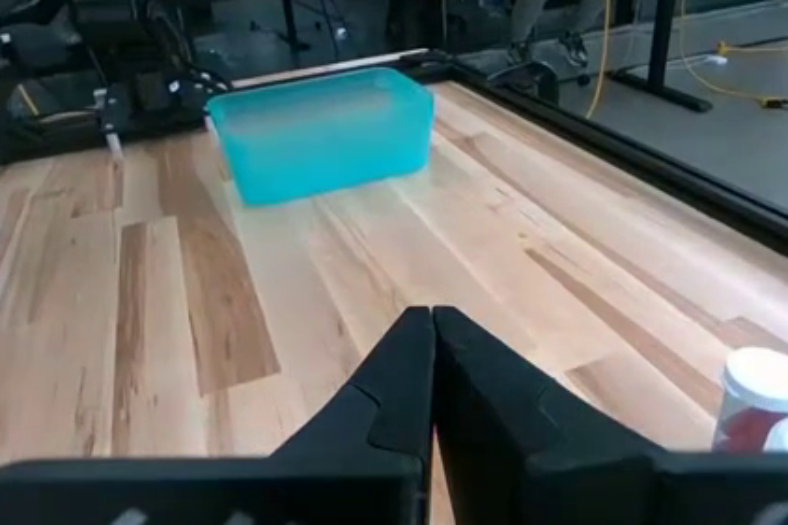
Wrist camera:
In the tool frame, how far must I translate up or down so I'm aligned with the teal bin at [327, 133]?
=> It's 45 millimetres down in the gripper's frame.
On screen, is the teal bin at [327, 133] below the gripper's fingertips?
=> No.
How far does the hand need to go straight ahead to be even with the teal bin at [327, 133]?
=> Looks like 386 millimetres.
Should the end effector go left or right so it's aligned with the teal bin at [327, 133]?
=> Should be left.
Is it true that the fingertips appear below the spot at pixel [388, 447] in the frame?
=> No.
